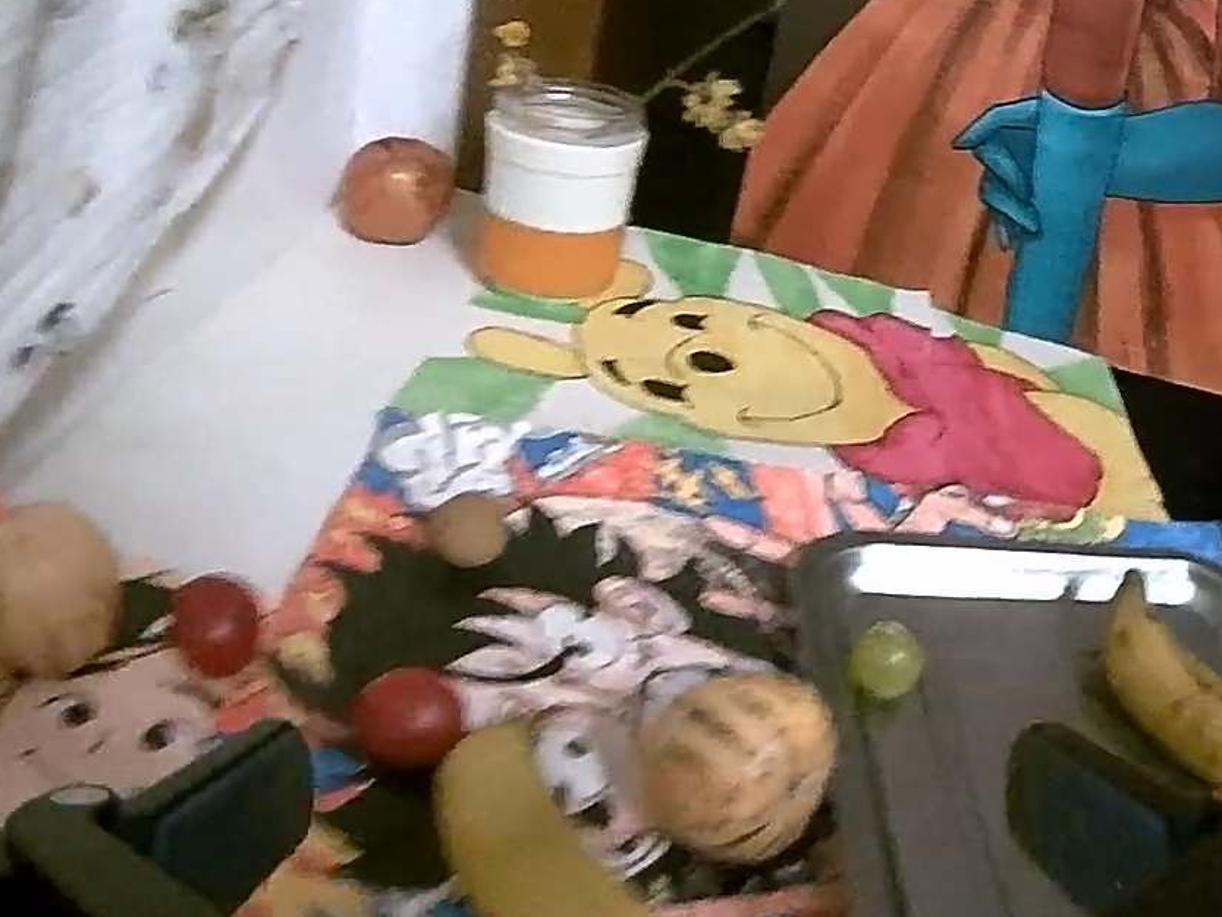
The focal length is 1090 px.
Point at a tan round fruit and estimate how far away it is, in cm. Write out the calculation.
Location: (741, 750)
Endpoints: (640, 769), (832, 769)
Apparent size = 832 - 640 = 192 px
Physical size: about 5.3 cm
Distance = focal length * physical size / apparent size = 1090 * 5.3 / 192 = 30.1 cm
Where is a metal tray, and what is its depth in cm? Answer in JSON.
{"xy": [954, 903], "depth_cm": 29.9}
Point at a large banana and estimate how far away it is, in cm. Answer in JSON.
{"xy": [1206, 724], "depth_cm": 34.0}
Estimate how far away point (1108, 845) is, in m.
0.110
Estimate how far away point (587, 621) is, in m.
0.384
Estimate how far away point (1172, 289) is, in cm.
86.9
